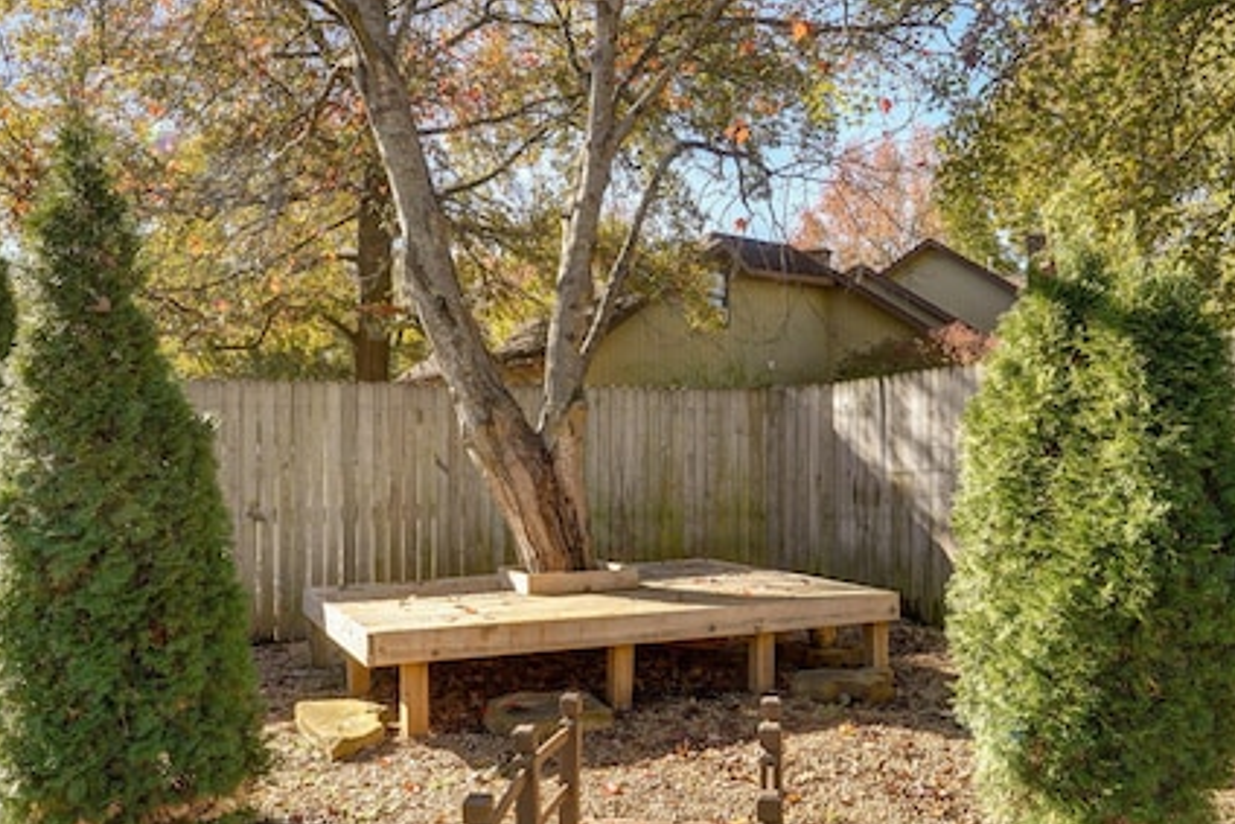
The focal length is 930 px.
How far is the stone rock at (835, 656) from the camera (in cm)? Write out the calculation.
Endpoints: (805, 660), (864, 657)
True size ~ 37.5 cm
Apparent size = sqrt((864 - 805)**2 + (660 - 657)**2) = 59 px
Depth = focal length * true size / apparent size = 930 * 37.5 / 59 = 591.1 cm
